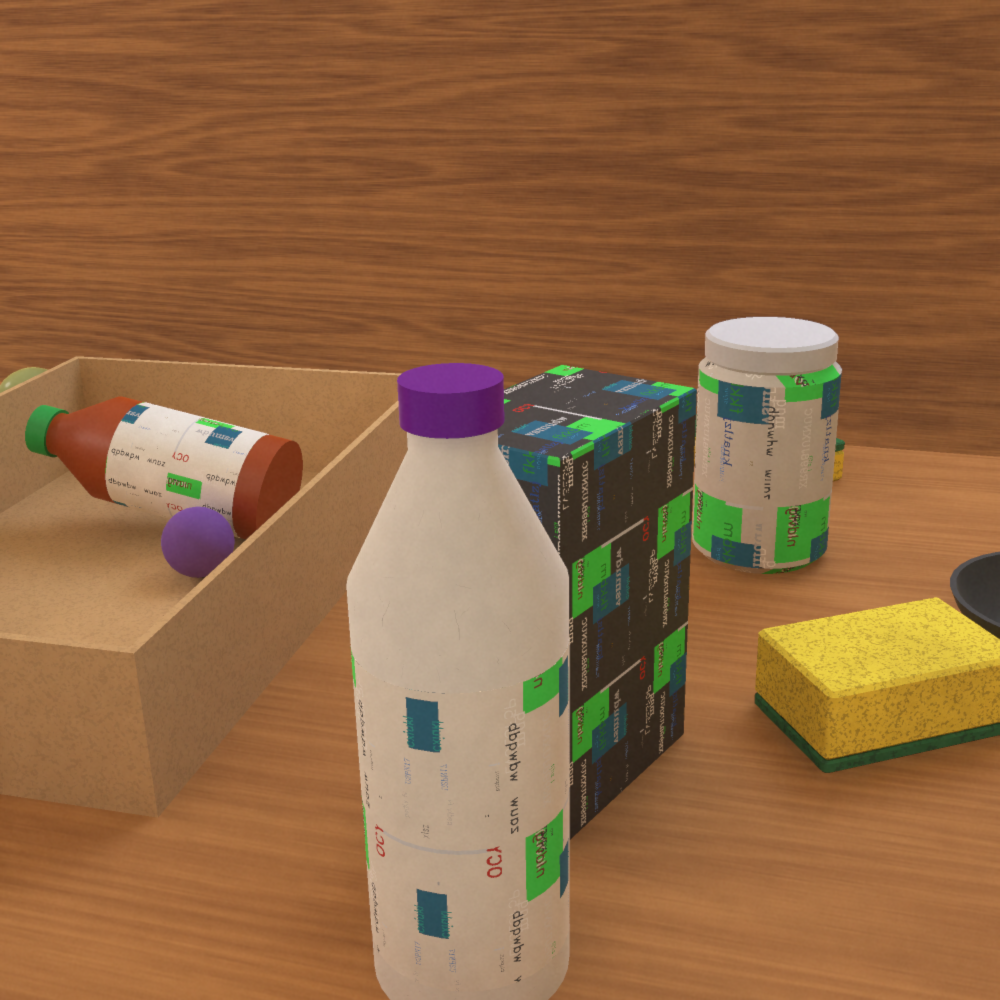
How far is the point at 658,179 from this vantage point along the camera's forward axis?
102.4 cm

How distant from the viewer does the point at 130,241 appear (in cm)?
118.7

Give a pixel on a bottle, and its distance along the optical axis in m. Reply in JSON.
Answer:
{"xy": [462, 709], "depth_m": 0.359}

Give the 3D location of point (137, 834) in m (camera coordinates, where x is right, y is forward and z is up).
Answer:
(-0.143, 0.500, -0.132)

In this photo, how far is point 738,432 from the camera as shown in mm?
677

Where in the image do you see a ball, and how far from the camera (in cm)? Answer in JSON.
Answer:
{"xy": [197, 541], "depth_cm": 69.0}

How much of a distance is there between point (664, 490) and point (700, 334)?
593mm

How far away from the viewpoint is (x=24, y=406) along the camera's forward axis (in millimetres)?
824

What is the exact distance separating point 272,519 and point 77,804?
15.6cm

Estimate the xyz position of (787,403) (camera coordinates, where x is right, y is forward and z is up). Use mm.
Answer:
(151, 665, 51)

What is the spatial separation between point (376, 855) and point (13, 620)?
1.155 feet

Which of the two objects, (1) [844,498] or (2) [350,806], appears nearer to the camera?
(2) [350,806]

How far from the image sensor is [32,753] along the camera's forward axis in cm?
51.4

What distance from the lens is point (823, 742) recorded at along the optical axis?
52.4 centimetres

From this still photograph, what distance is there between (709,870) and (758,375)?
28.7 centimetres

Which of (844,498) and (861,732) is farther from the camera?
(844,498)

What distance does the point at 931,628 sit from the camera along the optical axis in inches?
22.17

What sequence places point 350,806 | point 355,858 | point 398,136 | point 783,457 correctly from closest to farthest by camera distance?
point 355,858 < point 350,806 < point 783,457 < point 398,136

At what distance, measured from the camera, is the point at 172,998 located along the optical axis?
0.418m
